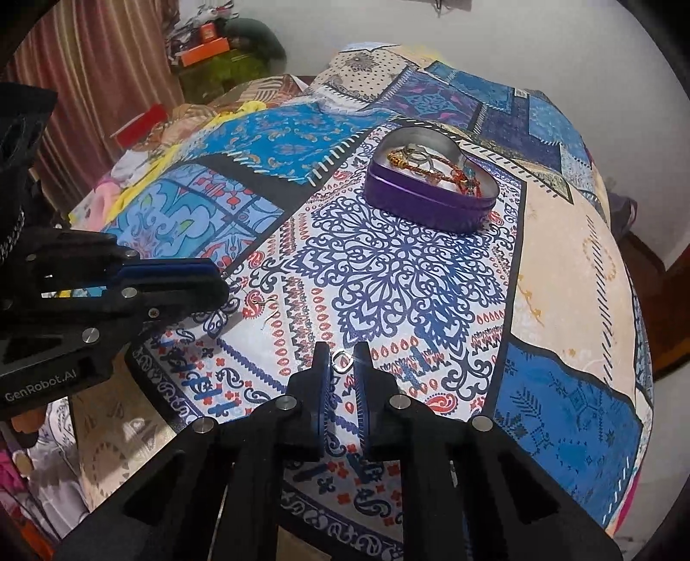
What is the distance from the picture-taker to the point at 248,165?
22.5 cm

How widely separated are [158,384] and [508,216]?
276 mm

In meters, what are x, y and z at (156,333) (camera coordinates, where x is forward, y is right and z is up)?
(0.127, -0.103, -0.028)

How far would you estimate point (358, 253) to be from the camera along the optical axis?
16.1 cm

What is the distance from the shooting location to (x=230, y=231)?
0.182m

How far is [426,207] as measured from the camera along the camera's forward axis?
6.52 inches

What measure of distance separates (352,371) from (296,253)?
0.259 feet

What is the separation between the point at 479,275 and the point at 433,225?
4.8cm

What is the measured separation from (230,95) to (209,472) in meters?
1.332

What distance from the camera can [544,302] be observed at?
14.5 centimetres

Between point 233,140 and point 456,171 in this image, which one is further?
point 233,140

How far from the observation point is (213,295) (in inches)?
4.51

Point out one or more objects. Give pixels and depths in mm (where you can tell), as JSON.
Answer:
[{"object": "ring", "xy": [342, 359]}, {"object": "heart-shaped tin", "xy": [431, 203], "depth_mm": 162}, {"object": "curtain", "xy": [95, 86]}]

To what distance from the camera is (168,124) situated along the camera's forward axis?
0.724 meters

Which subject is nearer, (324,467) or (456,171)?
(324,467)

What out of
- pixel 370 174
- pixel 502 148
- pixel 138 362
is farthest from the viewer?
pixel 502 148

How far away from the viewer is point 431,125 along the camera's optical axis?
0.262 meters

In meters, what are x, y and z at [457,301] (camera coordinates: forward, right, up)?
(0.139, 0.068, -0.009)
